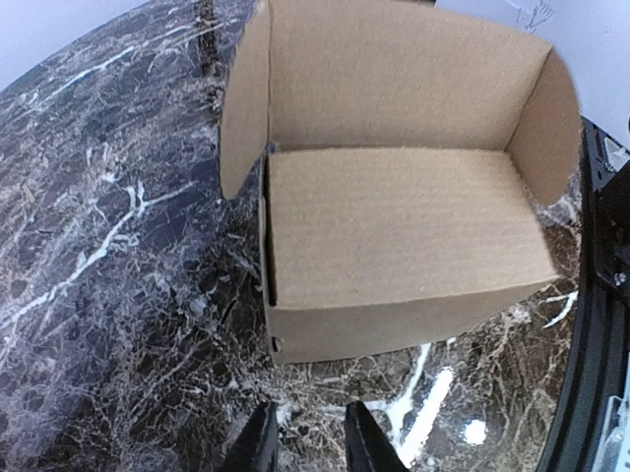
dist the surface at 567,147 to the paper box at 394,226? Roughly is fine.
3 inches.
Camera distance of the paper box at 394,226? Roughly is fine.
4 inches.
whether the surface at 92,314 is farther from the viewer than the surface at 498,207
Yes.
